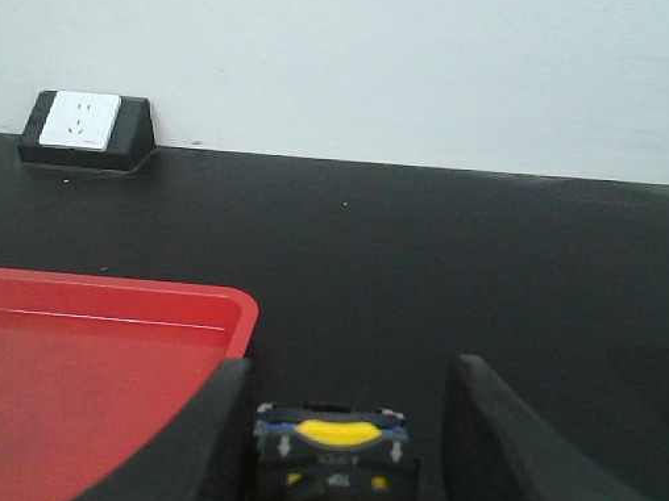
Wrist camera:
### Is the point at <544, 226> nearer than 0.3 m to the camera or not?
No.

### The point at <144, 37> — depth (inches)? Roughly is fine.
33 in.

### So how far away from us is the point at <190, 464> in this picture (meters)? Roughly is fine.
Depth: 0.08 m.

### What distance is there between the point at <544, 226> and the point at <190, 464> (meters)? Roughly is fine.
About 0.73 m, straight-line.

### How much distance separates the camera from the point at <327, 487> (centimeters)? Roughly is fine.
The camera is 10 cm from the point at <327, 487>.

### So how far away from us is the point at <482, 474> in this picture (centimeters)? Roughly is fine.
Roughly 9 cm.

